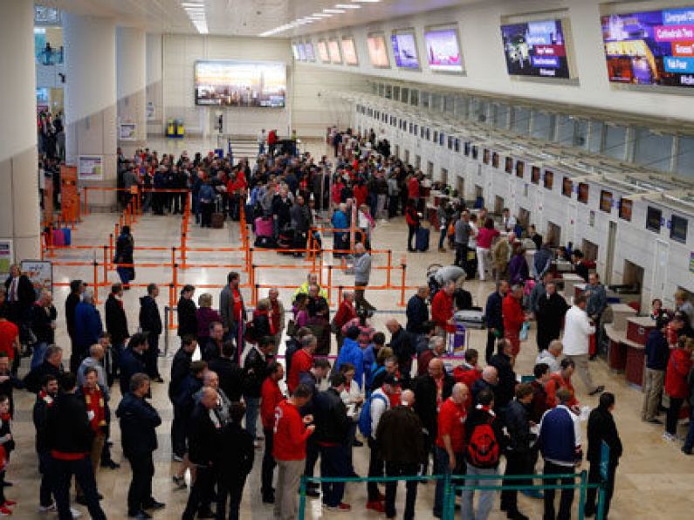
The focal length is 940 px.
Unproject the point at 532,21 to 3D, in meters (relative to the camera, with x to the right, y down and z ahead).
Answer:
(3.02, -3.88, 15.35)

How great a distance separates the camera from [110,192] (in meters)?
28.2

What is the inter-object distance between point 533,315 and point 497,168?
28.1ft

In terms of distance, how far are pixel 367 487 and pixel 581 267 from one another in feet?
30.5

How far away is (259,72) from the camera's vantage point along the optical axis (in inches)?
2111

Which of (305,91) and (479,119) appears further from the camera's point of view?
(305,91)

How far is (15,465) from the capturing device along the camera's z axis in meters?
10.4

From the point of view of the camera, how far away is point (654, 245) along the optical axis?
620 inches

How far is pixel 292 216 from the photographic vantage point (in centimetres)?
2236

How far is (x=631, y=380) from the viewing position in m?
14.2

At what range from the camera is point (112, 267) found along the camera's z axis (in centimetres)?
1997

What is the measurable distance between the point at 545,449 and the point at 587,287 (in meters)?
6.66

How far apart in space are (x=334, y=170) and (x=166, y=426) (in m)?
24.1

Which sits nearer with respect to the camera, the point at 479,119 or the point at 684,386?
the point at 684,386

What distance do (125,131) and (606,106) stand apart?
2530cm

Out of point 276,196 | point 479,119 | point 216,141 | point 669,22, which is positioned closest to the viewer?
point 669,22

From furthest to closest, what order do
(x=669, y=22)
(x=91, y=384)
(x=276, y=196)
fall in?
(x=276, y=196) > (x=669, y=22) > (x=91, y=384)

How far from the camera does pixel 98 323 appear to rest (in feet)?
40.3

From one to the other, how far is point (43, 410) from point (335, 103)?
4720cm

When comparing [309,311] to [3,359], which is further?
[309,311]

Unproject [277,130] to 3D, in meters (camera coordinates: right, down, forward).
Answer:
(-4.01, -7.45, 54.25)

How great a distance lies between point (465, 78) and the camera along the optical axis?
65.1ft

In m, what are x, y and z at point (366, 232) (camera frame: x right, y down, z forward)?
(0.45, -0.64, 22.12)
